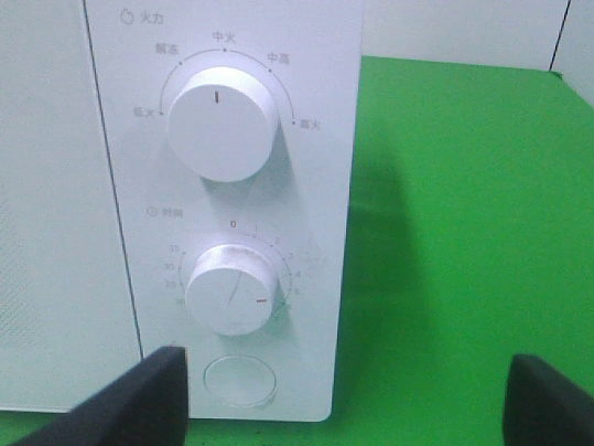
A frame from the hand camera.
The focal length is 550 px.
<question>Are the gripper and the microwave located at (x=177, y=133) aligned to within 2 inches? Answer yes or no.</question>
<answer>no</answer>
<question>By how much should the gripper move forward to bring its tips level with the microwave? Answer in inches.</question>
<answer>3.7 inches</answer>
